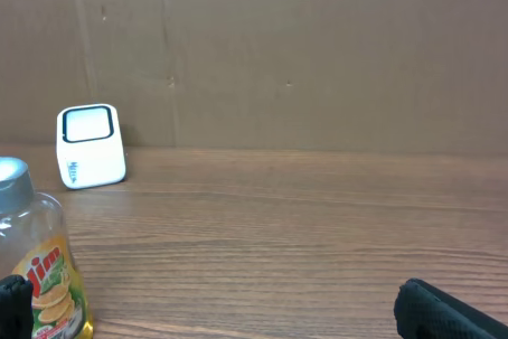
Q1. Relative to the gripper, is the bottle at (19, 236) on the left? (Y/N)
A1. Y

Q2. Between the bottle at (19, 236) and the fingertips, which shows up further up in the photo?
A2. the bottle at (19, 236)

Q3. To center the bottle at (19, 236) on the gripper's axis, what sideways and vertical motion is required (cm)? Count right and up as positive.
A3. (-12.9, -6.5)

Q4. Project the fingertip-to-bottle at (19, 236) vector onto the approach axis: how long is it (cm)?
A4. 11.4

